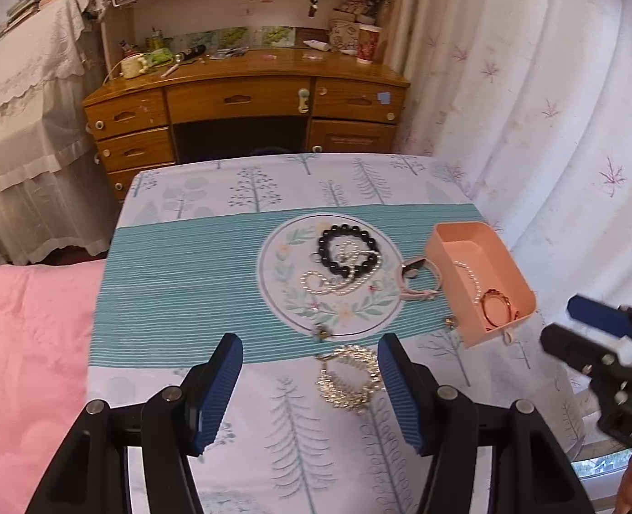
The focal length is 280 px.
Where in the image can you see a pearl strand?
(341, 285)

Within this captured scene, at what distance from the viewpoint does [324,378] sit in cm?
27.8

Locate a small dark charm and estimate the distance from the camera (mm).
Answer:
(321, 333), 310 mm

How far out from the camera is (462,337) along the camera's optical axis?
1.052 feet

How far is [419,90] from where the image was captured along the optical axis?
793 millimetres

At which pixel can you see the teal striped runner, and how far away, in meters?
[182,285], 0.329 meters

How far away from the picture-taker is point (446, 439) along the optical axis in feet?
0.17

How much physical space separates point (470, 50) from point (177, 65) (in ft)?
3.17

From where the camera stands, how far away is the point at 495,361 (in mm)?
301

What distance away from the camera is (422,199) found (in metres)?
0.49

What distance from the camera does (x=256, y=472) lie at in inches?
8.20

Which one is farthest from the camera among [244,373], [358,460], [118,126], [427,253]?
[118,126]

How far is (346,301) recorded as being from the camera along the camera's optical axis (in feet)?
1.12

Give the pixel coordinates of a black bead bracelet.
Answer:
(348, 251)

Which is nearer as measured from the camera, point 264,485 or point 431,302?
point 264,485

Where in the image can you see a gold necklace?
[349,376]

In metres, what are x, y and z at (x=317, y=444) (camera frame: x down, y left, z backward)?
(0.186, -0.003, -0.234)

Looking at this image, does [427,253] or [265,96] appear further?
[265,96]

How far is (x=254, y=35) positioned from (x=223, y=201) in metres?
1.13

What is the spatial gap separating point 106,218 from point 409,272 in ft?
4.20

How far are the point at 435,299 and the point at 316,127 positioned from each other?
793 mm

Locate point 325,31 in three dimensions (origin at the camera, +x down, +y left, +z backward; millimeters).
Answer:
(-1085, -52, -1026)

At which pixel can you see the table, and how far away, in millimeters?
[273,454], 223 millimeters
